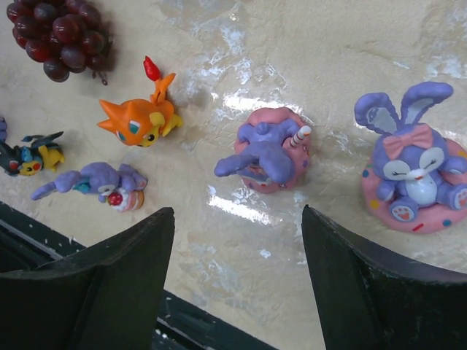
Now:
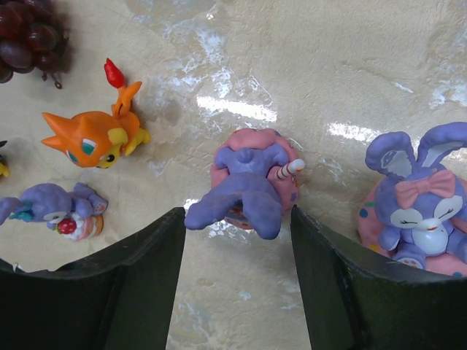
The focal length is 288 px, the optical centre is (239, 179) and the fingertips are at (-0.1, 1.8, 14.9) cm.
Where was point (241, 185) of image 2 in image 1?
[259, 149]
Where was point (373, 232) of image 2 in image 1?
[373, 188]
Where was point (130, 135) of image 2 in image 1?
[166, 119]
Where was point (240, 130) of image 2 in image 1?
[259, 109]
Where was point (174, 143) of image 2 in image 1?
[203, 125]
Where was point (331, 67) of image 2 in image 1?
[337, 51]
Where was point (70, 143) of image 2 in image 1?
[120, 125]
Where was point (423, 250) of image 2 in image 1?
[416, 201]
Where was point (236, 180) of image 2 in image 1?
[254, 146]
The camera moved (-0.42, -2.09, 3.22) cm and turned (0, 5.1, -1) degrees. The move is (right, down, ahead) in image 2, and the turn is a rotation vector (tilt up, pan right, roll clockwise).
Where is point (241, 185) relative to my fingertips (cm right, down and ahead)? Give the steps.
Same point in image 1: (259, 149)
Lens distortion: small
Corrected for the turn = (259, 149) rotated by (0, -5.1, 1) degrees = (234, 149)
Disparity in y = 149 - 185 = -36 px
Pixels from centre = 149 - 179 = -30 px
Depth = (focal length · move down - pixels from centre · move ahead) / disparity = (288 · (-2.09) - (-30) · 3.22) / (-36) = (-601.92 - (-96.6)) / (-36) = -505.32 / (-36) = 14.0 cm
Right of the camera = (x - centre x) · depth / focal length = (241 - 239) · 14.0 / 288 = 0.1 cm
Down from the camera = (y - centre y) · depth / focal length = (185 - 179) · 14.0 / 288 = 0.3 cm
From the fingertips = (right, down, depth) - fingertips = (0.1, 0.3, 14.0) - (-0.1, 1.8, 14.9) = (0.2, -1.5, -0.9) cm
Would closing now pinch that exact spot? maybe
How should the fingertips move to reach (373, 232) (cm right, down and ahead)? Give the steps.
Same point in image 1: (373, 188)
Lens distortion: small
Corrected for the turn = (373, 188) rotated by (0, -5.1, 1) degrees = (343, 190)
Disparity in y = 190 - 232 = -42 px
Pixels from centre = 190 - 179 = 11 px
Depth = (focal length · move down - pixels from centre · move ahead) / disparity = (288 · (-2.09) - 11 · 3.22) / (-42) = (-601.92 - 35.42) / (-42) = -637.34 / (-42) = 15.2 cm
Right of the camera = (x - centre x) · depth / focal length = (373 - 239) · 15.2 / 288 = 7.1 cm
Down from the camera = (y - centre y) · depth / focal length = (232 - 179) · 15.2 / 288 = 2.8 cm
From the fingertips = (right, down, depth) - fingertips = (7.1, 2.8, 15.2) - (-0.1, 1.8, 14.9) = (7.2, 1.0, 0.3) cm
Would closing now pinch that exact spot? no
